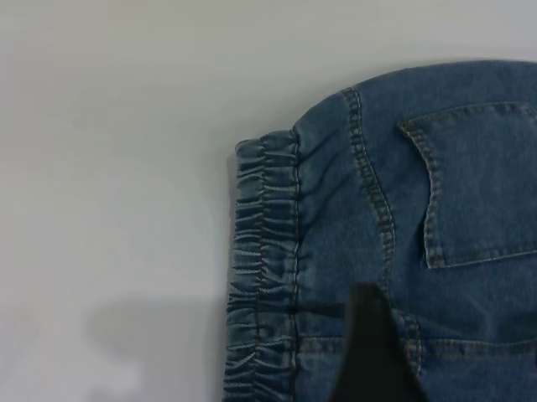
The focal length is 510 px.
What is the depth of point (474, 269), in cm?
35.9
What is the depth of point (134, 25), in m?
0.368
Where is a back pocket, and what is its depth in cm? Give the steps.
Position in the image: (478, 148)
Endpoints: (464, 106), (492, 259)
Size in pixels = sqrt((492 - 464)^2 + (259 - 106)^2) = 156 px
Physical size: about 11.5 cm
Depth = focal length * physical size / size in pixels = 510 * 11.5 / 156 = 37.6 cm
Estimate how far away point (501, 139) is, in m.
0.387
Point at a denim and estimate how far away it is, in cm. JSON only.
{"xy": [399, 188], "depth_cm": 35.2}
